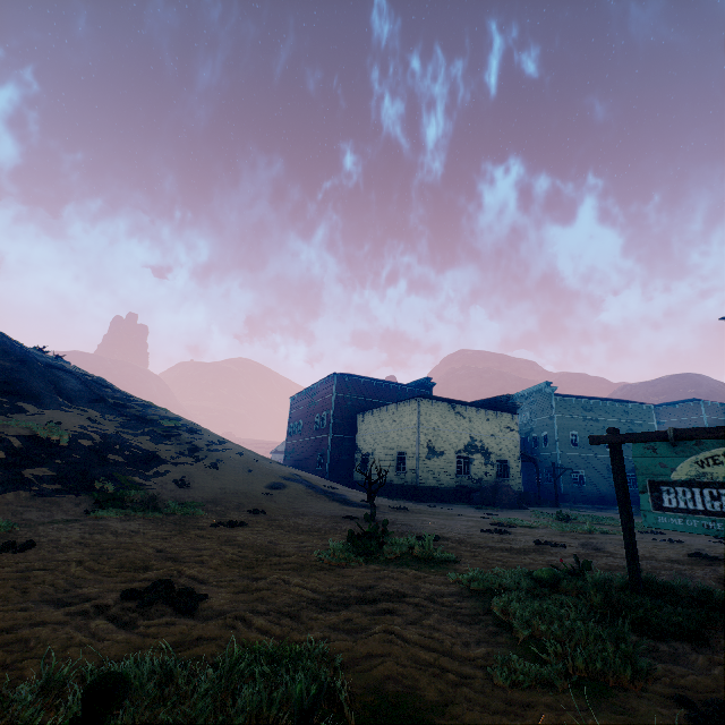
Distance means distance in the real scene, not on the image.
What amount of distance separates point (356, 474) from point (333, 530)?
2458 centimetres

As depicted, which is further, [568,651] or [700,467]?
[700,467]

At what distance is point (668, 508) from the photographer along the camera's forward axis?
15.7ft

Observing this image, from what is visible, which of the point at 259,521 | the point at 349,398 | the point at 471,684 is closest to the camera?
the point at 471,684

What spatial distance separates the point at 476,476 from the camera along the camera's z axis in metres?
27.0

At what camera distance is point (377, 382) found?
38.5 metres

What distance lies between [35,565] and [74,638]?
262cm

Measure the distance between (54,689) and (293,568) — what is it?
359 cm

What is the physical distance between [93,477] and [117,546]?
712cm

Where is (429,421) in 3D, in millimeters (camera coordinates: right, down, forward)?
(4884, 4309, 26266)

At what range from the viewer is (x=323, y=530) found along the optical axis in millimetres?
8977

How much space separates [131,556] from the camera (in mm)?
5367

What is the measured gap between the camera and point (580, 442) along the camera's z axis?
38.9m

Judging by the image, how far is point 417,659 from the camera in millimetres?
2863

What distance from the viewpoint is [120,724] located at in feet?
6.11

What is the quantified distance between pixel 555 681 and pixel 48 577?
5283 millimetres

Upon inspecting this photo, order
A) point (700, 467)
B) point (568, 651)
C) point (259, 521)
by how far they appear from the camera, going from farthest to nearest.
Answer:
point (259, 521), point (700, 467), point (568, 651)

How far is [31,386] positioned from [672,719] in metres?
20.9

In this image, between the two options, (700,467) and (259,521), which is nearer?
(700,467)

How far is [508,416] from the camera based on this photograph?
2994 centimetres

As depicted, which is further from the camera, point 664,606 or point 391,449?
point 391,449

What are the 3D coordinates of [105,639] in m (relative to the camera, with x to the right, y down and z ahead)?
(-2.04, 2.20, 2.88)

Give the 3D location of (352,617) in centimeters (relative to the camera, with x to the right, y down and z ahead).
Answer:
(-10, 252, 358)
